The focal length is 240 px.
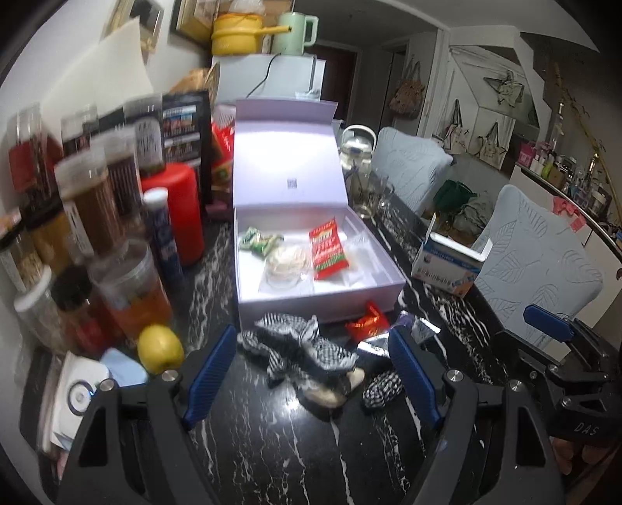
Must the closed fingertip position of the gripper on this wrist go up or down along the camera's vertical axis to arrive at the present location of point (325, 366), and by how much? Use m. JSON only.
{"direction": "down", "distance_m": 0.060}

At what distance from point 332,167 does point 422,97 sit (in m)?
1.961

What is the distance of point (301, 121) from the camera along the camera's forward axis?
0.476 metres

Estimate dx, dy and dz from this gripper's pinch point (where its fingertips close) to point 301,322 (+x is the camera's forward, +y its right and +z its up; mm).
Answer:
(107, -8, -26)

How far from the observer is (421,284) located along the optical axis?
0.397 m

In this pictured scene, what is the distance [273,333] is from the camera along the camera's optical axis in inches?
9.13

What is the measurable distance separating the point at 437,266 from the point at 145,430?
0.481 metres

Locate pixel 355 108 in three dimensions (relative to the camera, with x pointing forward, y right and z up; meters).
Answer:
(3.152, 0.729, 2.441)

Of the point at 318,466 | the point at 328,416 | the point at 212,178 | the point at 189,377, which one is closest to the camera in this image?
the point at 189,377

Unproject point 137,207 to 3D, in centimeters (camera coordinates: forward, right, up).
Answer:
(22.4, -20.3, 6.6)

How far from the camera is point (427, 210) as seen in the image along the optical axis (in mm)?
2168

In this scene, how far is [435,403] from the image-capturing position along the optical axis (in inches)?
2.41

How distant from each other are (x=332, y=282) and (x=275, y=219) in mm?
166

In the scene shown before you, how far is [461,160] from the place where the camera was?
6.077 feet

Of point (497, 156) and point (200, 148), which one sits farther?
point (497, 156)

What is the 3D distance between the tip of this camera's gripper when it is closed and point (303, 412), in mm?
149

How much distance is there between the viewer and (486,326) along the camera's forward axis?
32.9cm

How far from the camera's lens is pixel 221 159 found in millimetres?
406

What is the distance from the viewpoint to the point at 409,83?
166.6 cm

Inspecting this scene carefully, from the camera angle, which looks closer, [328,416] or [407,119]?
[328,416]

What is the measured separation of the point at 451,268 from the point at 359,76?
3906 millimetres

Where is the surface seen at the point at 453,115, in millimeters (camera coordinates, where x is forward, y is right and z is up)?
(1553, 1285, 1317)

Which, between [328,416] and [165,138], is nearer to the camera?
[328,416]

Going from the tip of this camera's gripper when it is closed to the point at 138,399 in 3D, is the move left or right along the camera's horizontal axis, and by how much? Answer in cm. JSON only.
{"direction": "left", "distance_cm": 5.9}

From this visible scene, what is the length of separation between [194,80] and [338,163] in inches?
13.44

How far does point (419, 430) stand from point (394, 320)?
0.165 m

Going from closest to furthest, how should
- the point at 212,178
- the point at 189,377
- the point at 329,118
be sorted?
the point at 189,377 → the point at 212,178 → the point at 329,118
